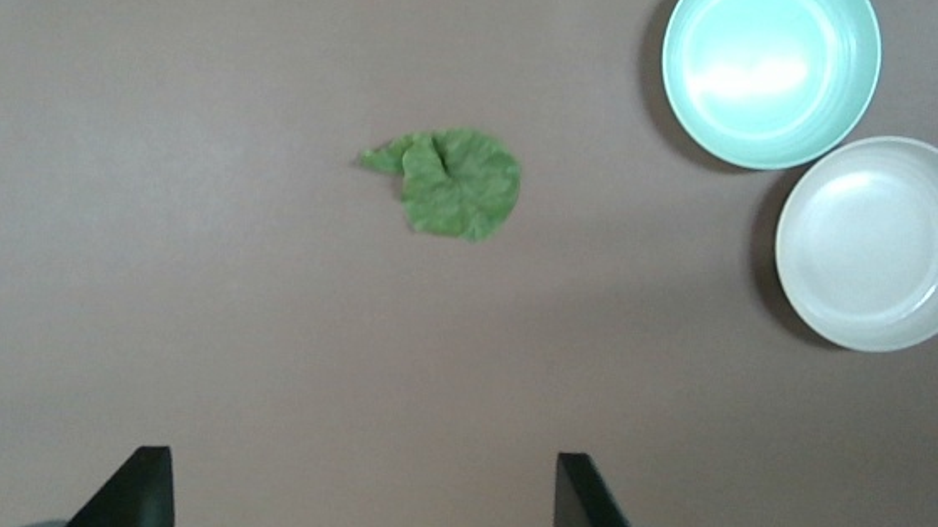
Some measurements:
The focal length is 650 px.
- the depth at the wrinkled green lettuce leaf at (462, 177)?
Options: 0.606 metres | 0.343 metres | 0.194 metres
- 0.606 metres
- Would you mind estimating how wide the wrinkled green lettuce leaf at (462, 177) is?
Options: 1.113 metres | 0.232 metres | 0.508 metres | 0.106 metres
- 0.106 metres
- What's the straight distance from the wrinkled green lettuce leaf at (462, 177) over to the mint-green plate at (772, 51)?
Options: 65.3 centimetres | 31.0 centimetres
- 31.0 centimetres
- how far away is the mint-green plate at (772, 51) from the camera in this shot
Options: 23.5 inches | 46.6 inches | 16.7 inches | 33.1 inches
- 23.5 inches
